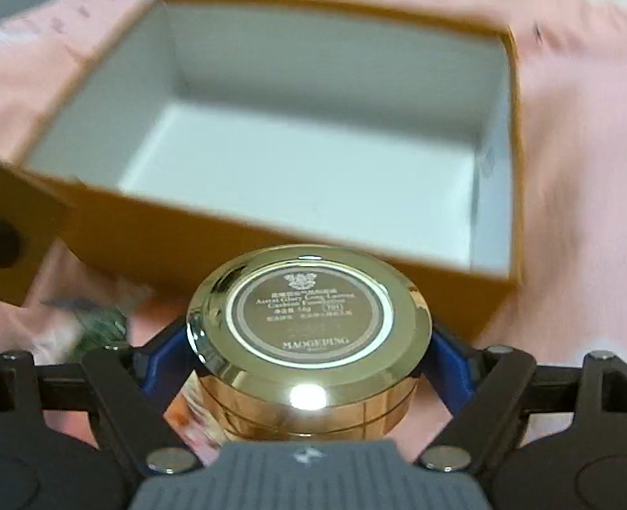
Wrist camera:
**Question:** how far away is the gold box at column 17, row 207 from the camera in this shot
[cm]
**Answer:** I'd say 16.5 centimeters.

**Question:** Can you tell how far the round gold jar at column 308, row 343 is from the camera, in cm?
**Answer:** That's 11.6 centimeters.

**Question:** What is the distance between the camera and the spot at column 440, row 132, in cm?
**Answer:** 38.8 centimeters or so.

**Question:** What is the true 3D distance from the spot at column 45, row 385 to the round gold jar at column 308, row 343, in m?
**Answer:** The distance is about 0.063 meters.

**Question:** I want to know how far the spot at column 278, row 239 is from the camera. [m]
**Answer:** Roughly 0.219 meters.

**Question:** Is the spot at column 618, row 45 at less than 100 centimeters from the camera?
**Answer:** yep

